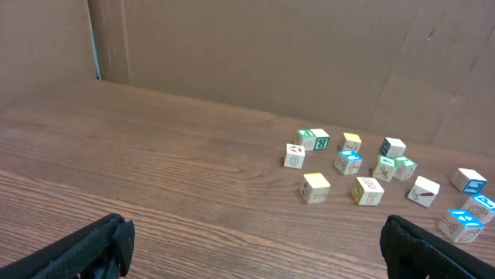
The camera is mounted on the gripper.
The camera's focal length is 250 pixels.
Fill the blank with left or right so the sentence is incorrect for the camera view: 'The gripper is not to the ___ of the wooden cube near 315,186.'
left
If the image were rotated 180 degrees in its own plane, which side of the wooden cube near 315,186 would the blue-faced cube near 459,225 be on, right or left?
left
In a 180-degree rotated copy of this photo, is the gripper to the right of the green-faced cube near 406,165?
yes
